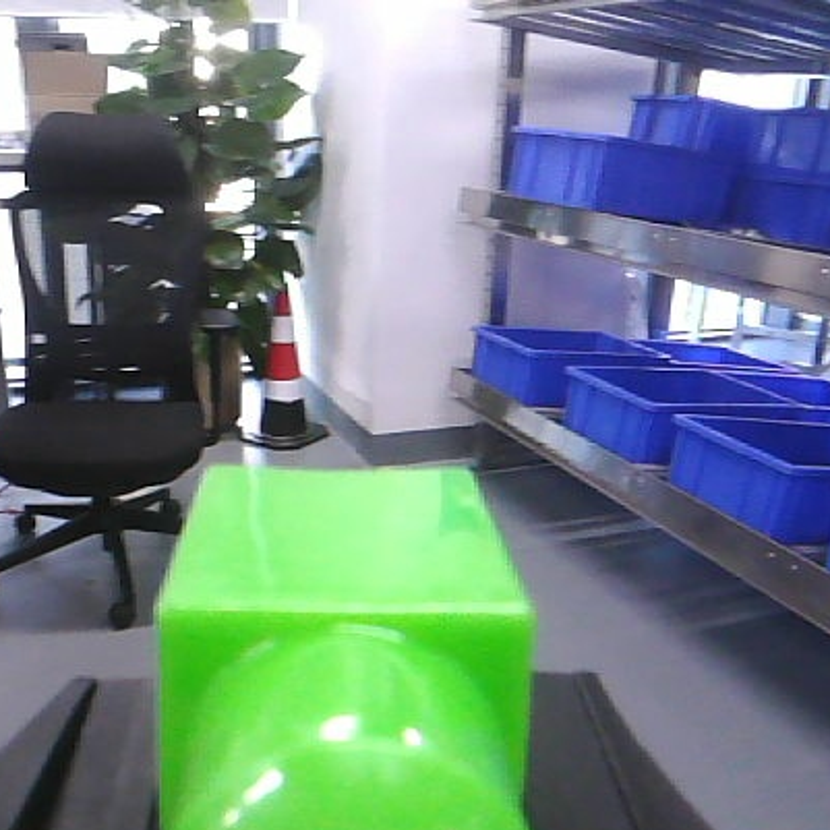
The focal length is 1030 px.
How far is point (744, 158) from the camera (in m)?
2.503
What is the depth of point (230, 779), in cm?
7.7
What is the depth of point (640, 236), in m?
2.165
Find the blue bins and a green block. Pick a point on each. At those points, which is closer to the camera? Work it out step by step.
Blue bins: pixel (754, 466), depth ≈ 194.1 cm
Green block: pixel (344, 590), depth ≈ 9.0 cm
Compare the depths: 9.0 < 194.1
Answer: green block
